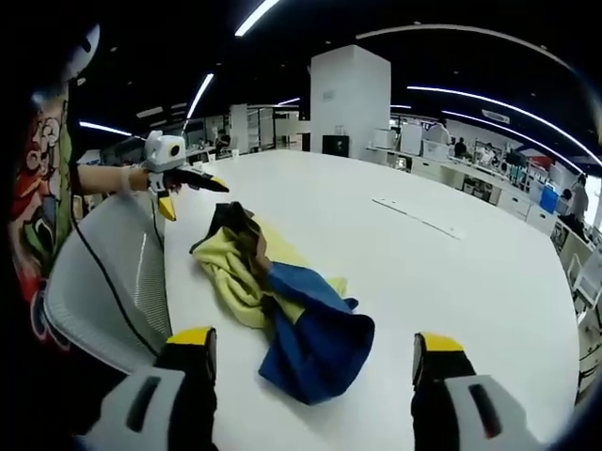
The surface at (372, 198) and the surface at (400, 112) are 600.5 centimeters apart.
Weighing the surface at (356, 152) against the surface at (451, 214) for camera distance, the nearer is the surface at (451, 214).
As for the surface at (400, 112) and the surface at (372, 198), the farther away is the surface at (400, 112).
The depth of the surface at (345, 115) is 254.2 centimeters.
The depth of the surface at (230, 250) exceeds that of the surface at (309, 298) by 9.9 centimeters.
